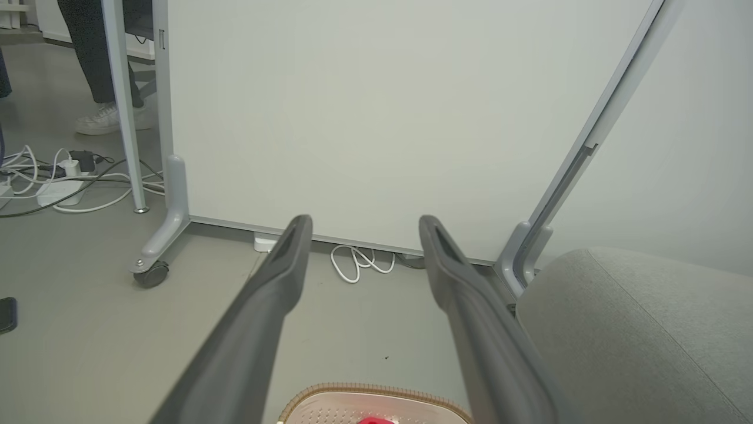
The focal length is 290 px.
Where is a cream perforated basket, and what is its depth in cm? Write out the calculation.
Pixel: (333, 402)
Endpoints: (288, 403), (453, 403)
Apparent span = 453 − 288 = 165 px
Physical span ≈ 23.6 cm
Distance = focal length × physical span ÷ apparent span = 290 × 23.6 ÷ 165 = 41.5 cm
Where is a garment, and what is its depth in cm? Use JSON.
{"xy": [92, 52], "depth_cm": 103.4}
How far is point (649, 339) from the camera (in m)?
0.40
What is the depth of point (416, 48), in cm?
58.9
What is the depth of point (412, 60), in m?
0.60
